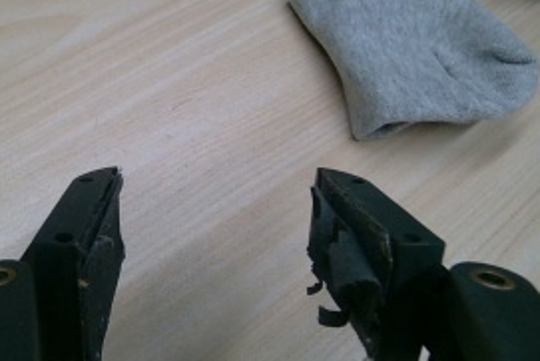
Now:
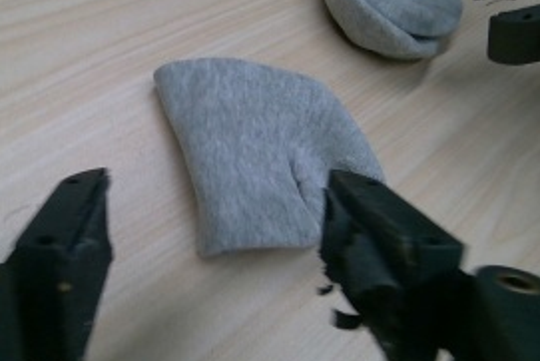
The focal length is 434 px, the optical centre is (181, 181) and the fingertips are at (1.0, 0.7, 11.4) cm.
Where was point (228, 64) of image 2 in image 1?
out of view
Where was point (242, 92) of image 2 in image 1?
out of view
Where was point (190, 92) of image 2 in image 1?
out of view
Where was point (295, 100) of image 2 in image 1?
[430, 2]
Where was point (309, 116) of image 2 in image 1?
[445, 16]
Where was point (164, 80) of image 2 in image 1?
out of view
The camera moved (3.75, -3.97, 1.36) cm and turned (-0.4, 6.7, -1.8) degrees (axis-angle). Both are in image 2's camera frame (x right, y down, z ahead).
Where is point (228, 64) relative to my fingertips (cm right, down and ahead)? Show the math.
Same point in image 1: out of view, so can't triangulate
Estimated depth ≈ 16.8 cm
Right of the camera = (x - centre x) * depth / focal length = (228 - 181) * 16.8 / 434 = 1.8 cm
Down from the camera = (y - centre y) * depth / focal length = (64 - 181) * 16.8 / 434 = -4.5 cm
Offset = (right, down, depth) - fingertips = (1.8, -4.5, 16.8) - (1.0, 0.7, 11.4) = (0.8, -5.2, 5.4) cm
Between the fingers? no
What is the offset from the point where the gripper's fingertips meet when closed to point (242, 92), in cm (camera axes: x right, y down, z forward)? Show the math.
Same point in image 1: out of view, so can't triangulate
Estimated depth ≈ 16.4 cm
Right of the camera = (x - centre x) * depth / focal length = (242 - 181) * 16.4 / 434 = 2.3 cm
Down from the camera = (y - centre y) * depth / focal length = (92 - 181) * 16.4 / 434 = -3.4 cm
Offset = (right, down, depth) - fingertips = (2.3, -3.4, 16.4) - (1.0, 0.7, 11.4) = (1.3, -4.1, 5.0) cm
Between the fingers? no
